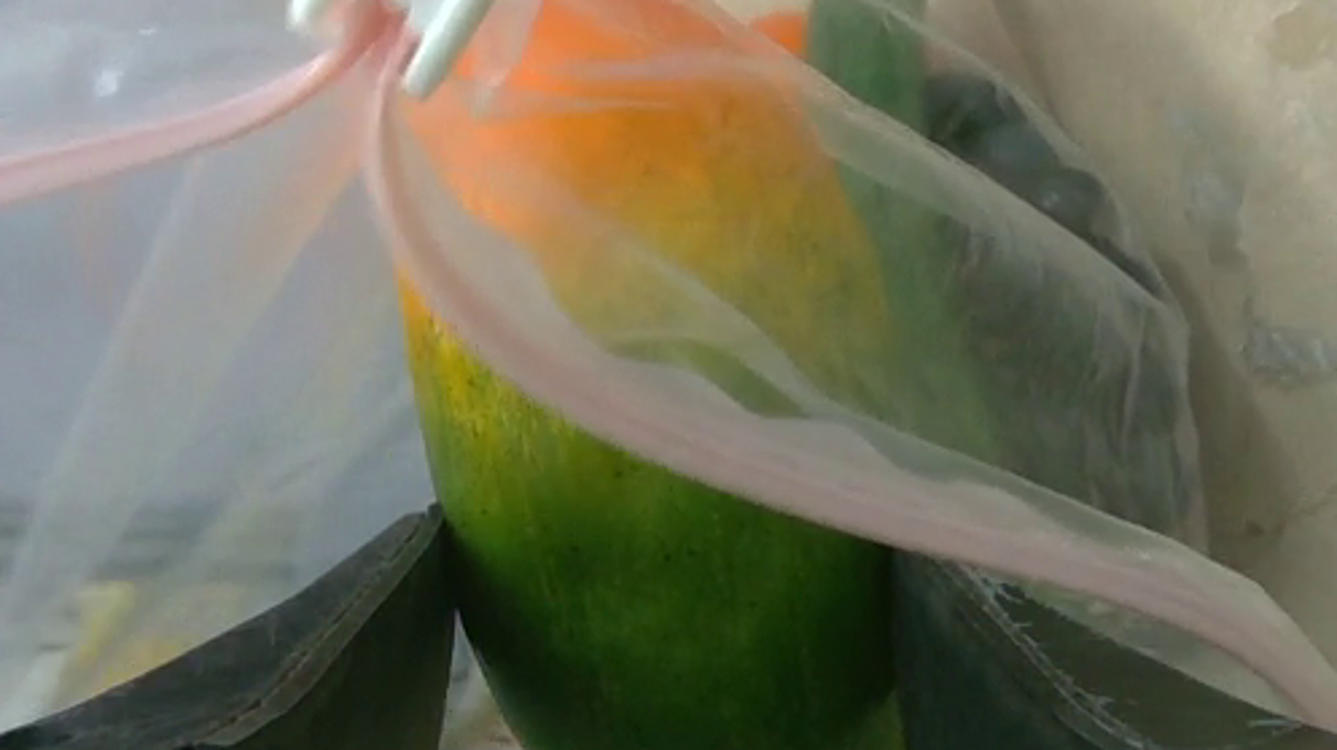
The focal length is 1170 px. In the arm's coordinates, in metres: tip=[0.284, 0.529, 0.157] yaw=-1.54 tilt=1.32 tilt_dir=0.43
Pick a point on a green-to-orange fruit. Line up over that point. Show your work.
Green-to-orange fruit: pixel (676, 614)
Going straight down, the gripper lands at: (1284, 585)
Offset right in the image ≈ 0.014 m, ignoring height (the point only appears left of the landing spot because of the viewpoint)
Offset up in the image ≈ -0.009 m
Image right, in the arm's axes = (cos(yaw), sin(yaw)) = (cos(-1.54), sin(-1.54)) = (0.031, -1.000)
Image up, in the arm's axes = (-sin(yaw), cos(yaw)) = (1.000, 0.031)
Move = offset right · image right + offset up · image up = 0.014 · (0.031, -1.000) + (-0.009) · (1.000, 0.031) = (-0.009, -0.014) m
Goal = tip + move = (0.284, 0.529) + (-0.009, -0.014) = (0.275, 0.515) m
Length of the move = √((-0.009)² + (-0.014)²) = 0.017 m
Lined up already (within 0.02 m)? 0.017 < 0.02, so yes
